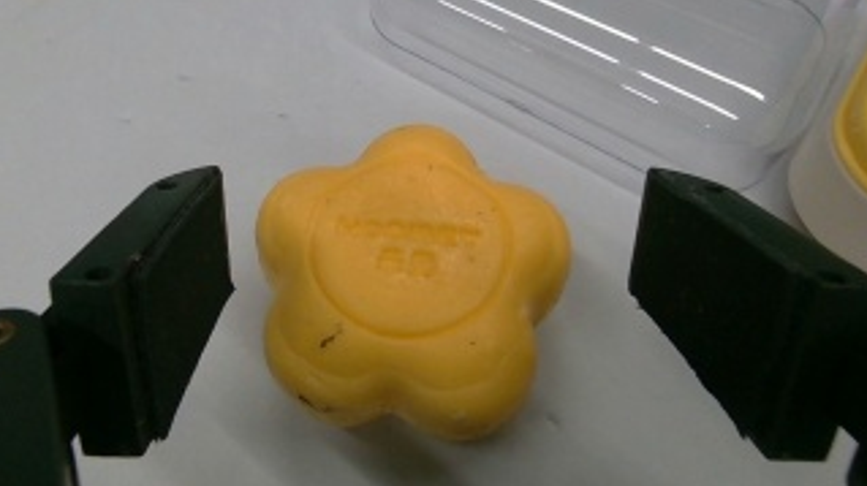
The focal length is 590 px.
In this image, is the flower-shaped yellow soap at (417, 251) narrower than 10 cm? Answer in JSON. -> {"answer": true}
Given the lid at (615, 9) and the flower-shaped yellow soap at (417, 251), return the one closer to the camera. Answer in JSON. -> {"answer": "flower-shaped yellow soap"}
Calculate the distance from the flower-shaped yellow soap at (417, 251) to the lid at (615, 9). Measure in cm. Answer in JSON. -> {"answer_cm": 13.1}
